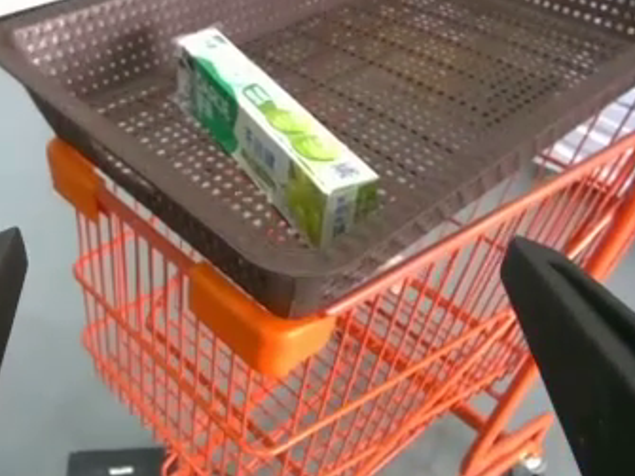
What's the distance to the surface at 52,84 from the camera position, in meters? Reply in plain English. The depth of the surface at 52,84 is 0.391 meters.
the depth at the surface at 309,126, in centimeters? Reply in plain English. Along the camera's viewing axis, the surface at 309,126 is 40.9 centimeters out.
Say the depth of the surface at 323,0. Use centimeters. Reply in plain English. Seen from the camera, the surface at 323,0 lies at a depth of 67.8 centimeters.
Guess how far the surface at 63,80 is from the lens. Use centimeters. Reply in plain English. From the lens, the surface at 63,80 is about 49.1 centimeters away.
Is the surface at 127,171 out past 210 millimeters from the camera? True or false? true
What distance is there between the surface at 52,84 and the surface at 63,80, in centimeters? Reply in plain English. The direct distance between the surface at 52,84 and the surface at 63,80 works out to 11.0 centimeters.
